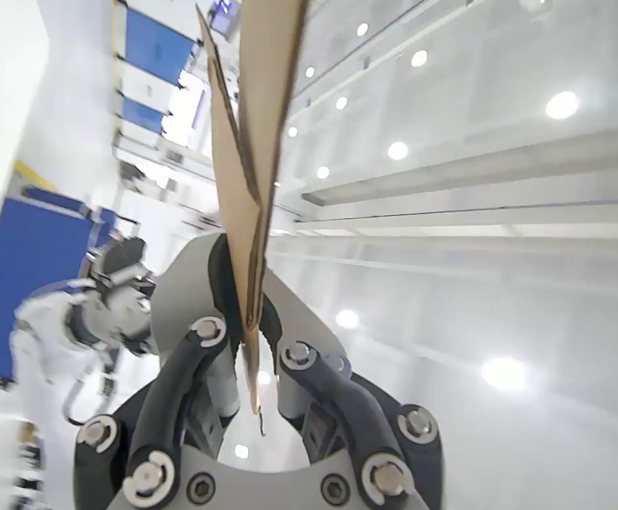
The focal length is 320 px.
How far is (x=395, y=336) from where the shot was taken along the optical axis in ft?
17.98

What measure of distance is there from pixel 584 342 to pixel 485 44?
3.70m

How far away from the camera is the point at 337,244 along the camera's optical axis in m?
6.88

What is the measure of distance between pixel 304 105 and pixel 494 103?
3.85 meters

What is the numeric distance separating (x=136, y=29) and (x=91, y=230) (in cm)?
430.8

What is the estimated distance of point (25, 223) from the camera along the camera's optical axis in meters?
0.92

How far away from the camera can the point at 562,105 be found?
3.60m

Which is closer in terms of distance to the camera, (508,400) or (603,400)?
(603,400)

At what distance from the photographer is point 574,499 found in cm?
324.8

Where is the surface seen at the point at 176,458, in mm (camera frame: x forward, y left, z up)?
(59, 27, -42)

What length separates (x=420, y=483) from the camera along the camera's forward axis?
2.65 inches

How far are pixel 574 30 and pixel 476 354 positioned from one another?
3.85 metres

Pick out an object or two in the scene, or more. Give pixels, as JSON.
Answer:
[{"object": "brown board", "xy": [267, 78]}]

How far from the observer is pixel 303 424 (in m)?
0.09

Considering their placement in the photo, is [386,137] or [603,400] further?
[386,137]

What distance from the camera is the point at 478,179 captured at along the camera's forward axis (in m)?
4.86

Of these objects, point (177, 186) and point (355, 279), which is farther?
point (177, 186)

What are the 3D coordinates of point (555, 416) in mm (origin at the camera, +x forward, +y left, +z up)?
(3663, -2815, -1834)
